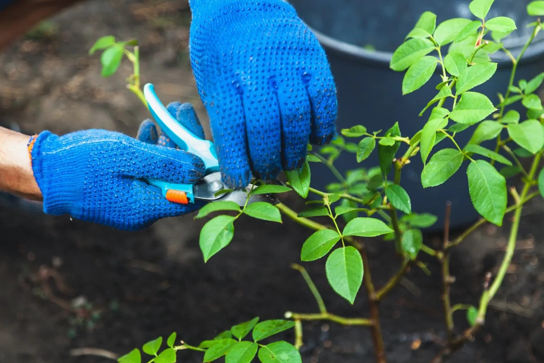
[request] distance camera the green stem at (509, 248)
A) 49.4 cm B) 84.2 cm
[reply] B) 84.2 cm
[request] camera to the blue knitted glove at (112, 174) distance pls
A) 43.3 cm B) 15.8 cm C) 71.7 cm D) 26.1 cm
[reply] C) 71.7 cm
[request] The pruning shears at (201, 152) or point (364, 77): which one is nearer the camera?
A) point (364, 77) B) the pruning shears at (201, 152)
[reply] B) the pruning shears at (201, 152)
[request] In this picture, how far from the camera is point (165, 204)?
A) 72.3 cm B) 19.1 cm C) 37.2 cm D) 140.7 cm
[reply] A) 72.3 cm
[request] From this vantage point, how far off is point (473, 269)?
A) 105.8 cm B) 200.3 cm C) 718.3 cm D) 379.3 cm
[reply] A) 105.8 cm
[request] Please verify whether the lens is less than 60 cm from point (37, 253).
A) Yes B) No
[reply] B) No
